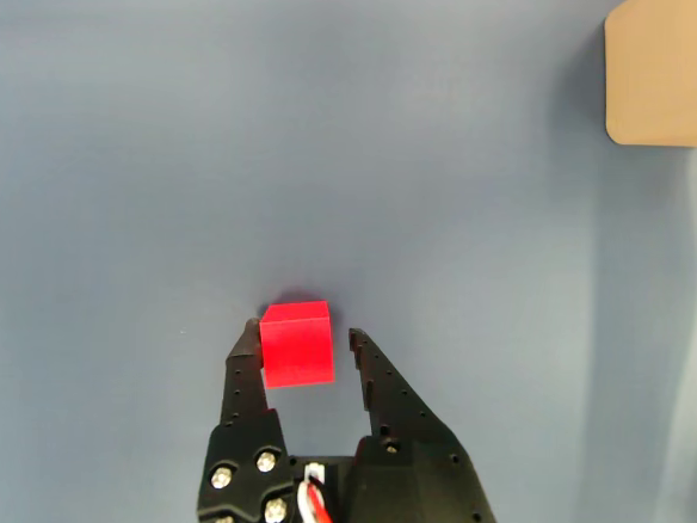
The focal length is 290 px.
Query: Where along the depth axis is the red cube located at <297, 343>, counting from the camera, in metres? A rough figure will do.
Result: About 0.13 metres.
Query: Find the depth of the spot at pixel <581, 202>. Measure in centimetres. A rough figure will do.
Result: About 18 centimetres.
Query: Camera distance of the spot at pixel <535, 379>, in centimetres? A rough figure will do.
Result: About 18 centimetres.
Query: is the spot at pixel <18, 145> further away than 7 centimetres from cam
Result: Yes.
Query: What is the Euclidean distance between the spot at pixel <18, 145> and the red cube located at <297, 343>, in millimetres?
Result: About 177 millimetres.
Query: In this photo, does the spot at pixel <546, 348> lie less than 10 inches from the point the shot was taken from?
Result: Yes.
